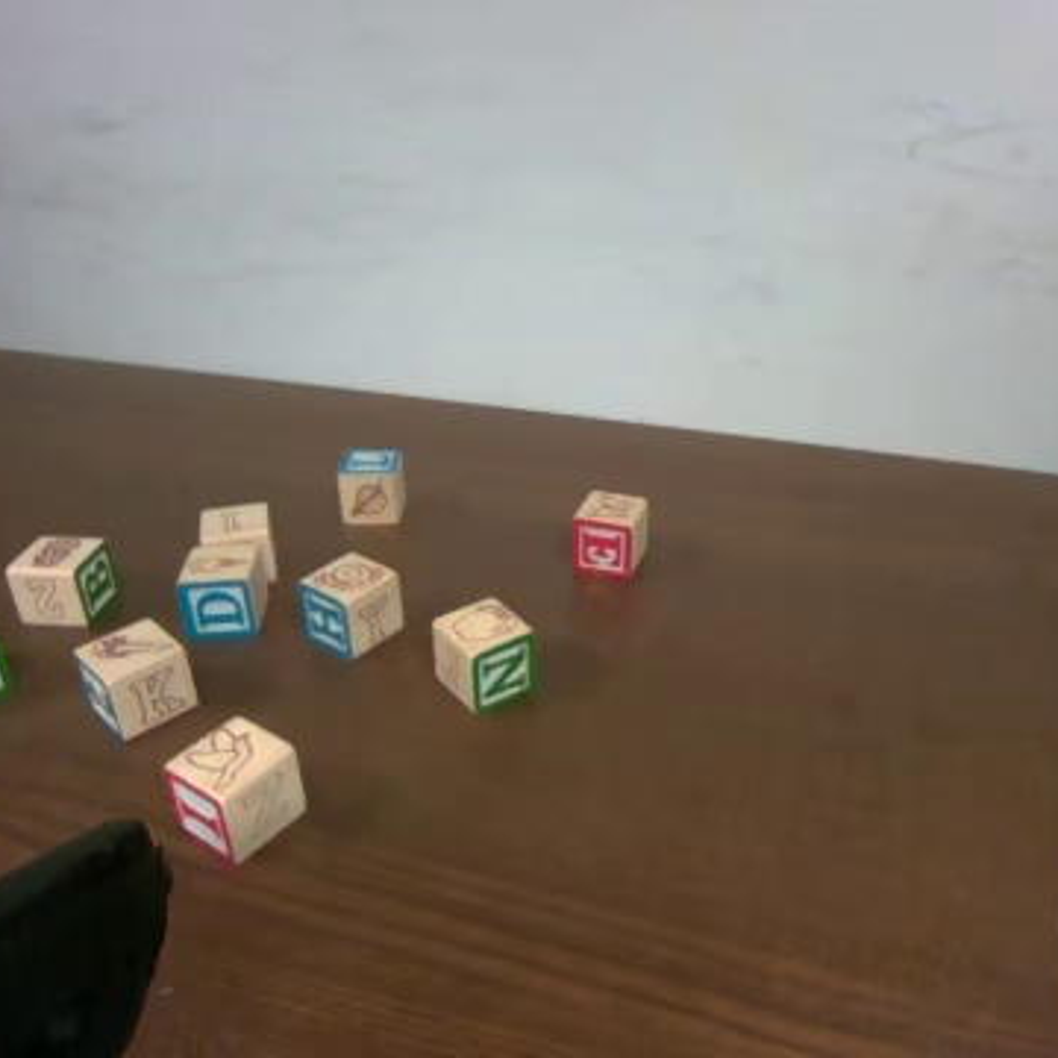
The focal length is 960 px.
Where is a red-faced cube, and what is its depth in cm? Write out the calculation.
Position in the image: (609, 518)
Endpoints: (611, 495), (611, 577)
Size in pixels = 577 - 495 = 82 px
Actual size ≈ 4.1 cm
Distance = focal length * actual size / size in pixels = 960 * 4.1 / 82 = 48.0 cm
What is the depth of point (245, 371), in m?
0.708
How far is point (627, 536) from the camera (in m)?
0.461
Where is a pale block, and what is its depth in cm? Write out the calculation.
Position in the image: (239, 794)
Endpoints: (182, 830), (288, 746)
Size in pixels = sqrt((288 - 182)^2 + (830 - 746)^2) = 135 px
Actual size ≈ 4.4 cm
Distance = focal length * actual size / size in pixels = 960 * 4.4 / 135 = 31.3 cm
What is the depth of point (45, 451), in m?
0.586
